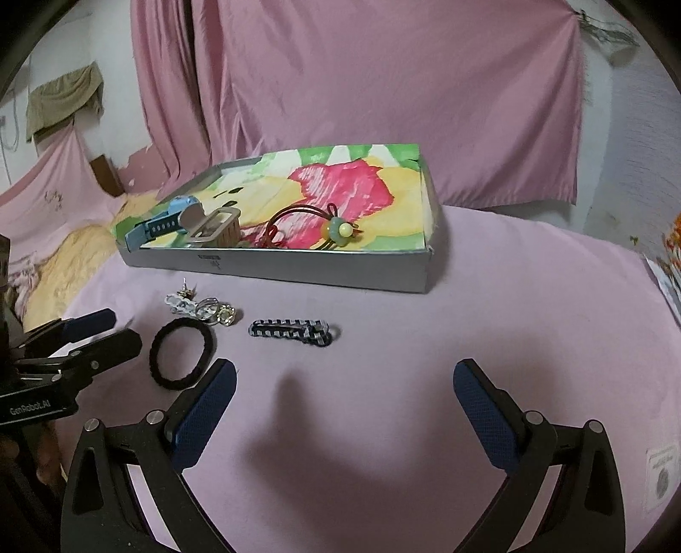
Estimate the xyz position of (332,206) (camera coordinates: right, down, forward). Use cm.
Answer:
(-1.1, -8.8, 27.8)

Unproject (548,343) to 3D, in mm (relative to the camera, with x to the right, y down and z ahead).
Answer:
(139, 38, 134)

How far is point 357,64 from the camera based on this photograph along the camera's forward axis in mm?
673

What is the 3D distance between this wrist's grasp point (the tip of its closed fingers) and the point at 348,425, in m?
0.035

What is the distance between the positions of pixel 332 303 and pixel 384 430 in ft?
0.302

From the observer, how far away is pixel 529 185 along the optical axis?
2.535 ft

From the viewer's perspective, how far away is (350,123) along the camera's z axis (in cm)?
82.1

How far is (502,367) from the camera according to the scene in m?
0.129

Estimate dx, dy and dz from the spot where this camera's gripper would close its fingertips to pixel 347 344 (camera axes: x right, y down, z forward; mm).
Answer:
(2, -2, 25)

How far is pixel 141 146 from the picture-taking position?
1.321 m

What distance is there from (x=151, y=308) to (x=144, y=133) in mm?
1982

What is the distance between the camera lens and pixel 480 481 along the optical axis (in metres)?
0.086

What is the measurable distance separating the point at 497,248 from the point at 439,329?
115 mm

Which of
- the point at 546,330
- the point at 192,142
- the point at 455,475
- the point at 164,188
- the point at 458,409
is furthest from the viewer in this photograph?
the point at 164,188

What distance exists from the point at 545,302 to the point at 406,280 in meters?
0.116

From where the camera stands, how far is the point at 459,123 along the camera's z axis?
721 mm

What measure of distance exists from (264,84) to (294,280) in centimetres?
98.6

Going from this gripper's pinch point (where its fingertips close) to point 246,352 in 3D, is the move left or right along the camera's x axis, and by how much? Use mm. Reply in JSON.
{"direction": "left", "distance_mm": 62}

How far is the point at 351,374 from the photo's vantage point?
13.9cm

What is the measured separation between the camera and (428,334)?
0.153m

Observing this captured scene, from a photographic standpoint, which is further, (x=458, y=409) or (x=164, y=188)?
(x=164, y=188)

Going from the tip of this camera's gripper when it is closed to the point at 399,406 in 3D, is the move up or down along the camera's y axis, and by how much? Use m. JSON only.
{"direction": "down", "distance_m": 0.025}

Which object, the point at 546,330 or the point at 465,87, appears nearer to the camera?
the point at 546,330

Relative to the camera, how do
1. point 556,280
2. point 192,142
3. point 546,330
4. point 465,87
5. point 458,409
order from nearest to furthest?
point 458,409 → point 546,330 → point 556,280 → point 465,87 → point 192,142

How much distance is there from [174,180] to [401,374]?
191.3 centimetres

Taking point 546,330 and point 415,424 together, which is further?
point 546,330

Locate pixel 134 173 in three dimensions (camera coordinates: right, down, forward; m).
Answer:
(-1.762, -0.962, 1.536)
